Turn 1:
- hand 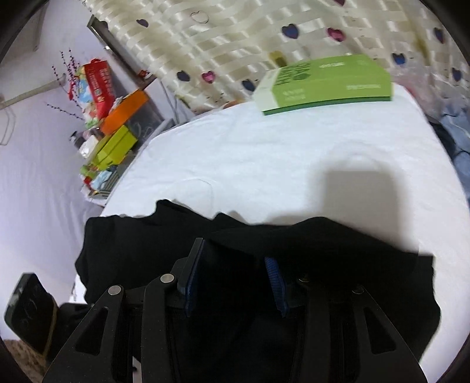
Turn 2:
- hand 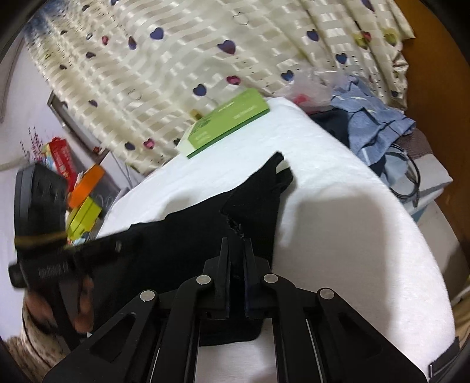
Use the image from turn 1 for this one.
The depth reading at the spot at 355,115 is 19.0cm.
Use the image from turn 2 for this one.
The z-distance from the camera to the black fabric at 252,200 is 18.9cm.
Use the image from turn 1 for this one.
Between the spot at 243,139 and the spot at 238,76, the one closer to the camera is the spot at 243,139.
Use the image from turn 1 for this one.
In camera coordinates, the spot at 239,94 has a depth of 47.0cm.
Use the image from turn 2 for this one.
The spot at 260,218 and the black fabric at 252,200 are 2.5cm apart.
